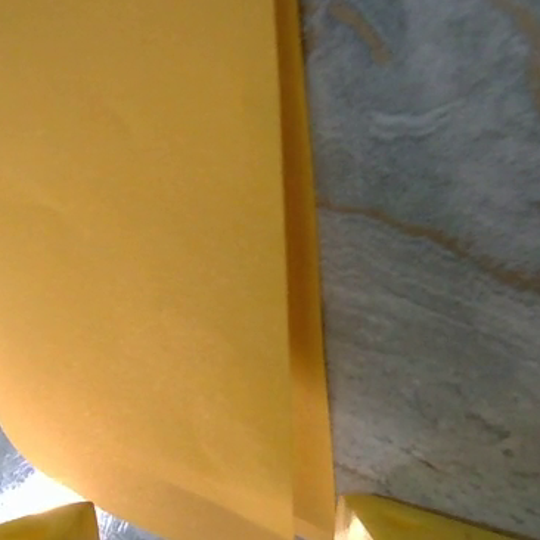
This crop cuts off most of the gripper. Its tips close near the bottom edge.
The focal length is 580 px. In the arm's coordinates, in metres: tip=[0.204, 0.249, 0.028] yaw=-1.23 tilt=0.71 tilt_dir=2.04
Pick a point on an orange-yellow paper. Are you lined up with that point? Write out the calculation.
Orange-yellow paper: at (99, 111)
Going straight down, the gripper lands at: (265, 478)
Gap right in the picture ≈ -0.031 m
Gap up in the picture ≈ 0.060 m
Picture right, in the arm's axes = (cos(yaw), sin(yaw)) = (cos(-1.23), sin(-1.23)) = (0.334, -0.942)
Picture up, in the arm's axes = (-sin(yaw), cos(yaw)) = (0.942, 0.334)
Move = gap right × picture right + gap up × picture up = -0.031 × (0.334, -0.942) + 0.060 × (0.942, 0.334) = (0.046, 0.049) m
Goal = tip + move = (0.204, 0.249) + (0.046, 0.049) = (0.250, 0.298) m
Length of the move = √(0.046² + 0.049²) = 0.067 m
Lined up (within 0.02 m)? 0.067 ≥ 0.02, so no
